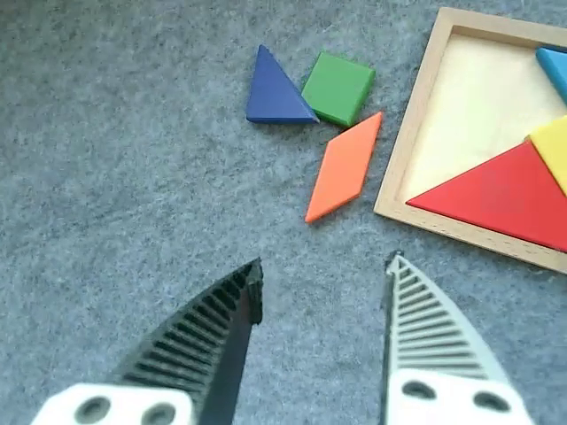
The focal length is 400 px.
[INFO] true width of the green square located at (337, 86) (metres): 0.03
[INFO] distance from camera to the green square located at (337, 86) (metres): 0.23
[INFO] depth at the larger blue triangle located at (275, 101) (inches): 9
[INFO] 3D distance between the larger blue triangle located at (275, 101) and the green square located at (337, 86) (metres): 0.04
